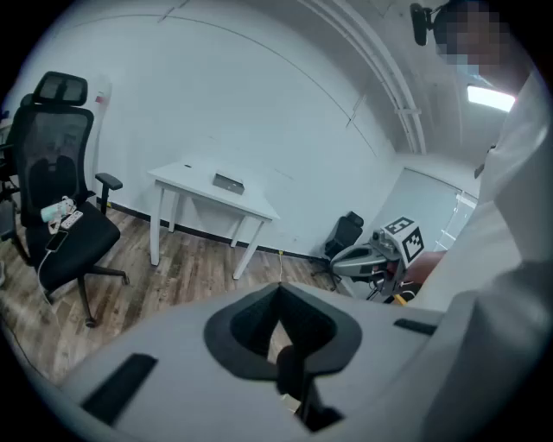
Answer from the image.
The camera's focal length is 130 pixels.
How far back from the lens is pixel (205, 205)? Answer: Depth: 1201 millimeters.
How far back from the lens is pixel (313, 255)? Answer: Depth: 2146 millimeters.
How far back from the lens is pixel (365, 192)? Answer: Depth: 1859 millimeters.
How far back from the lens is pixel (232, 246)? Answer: Depth: 1480 millimeters.
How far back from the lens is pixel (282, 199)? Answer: Depth: 1451 millimeters.
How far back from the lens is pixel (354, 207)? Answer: Depth: 1929 millimeters.
